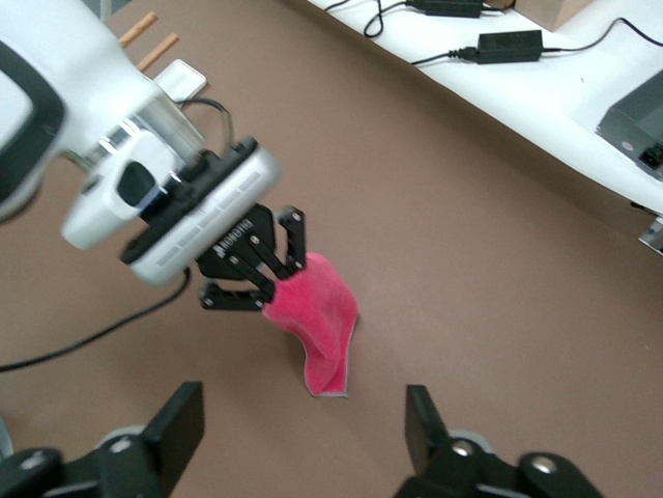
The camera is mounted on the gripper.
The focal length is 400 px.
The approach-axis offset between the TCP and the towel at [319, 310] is 10.9 in.
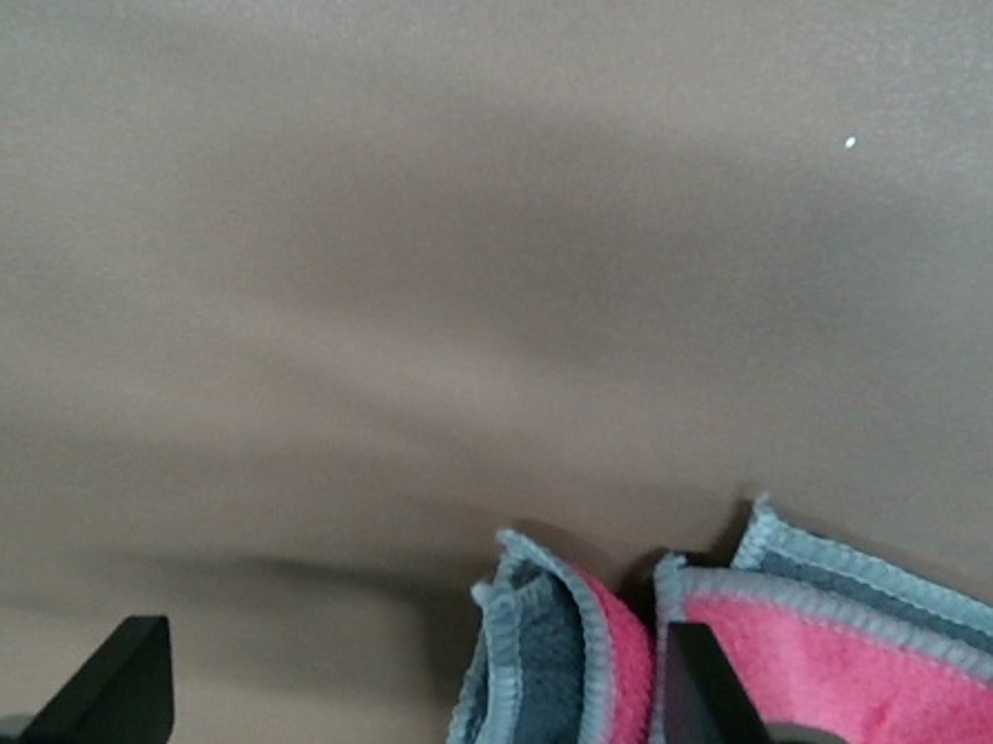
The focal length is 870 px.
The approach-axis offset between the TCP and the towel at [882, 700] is 0.8 in.
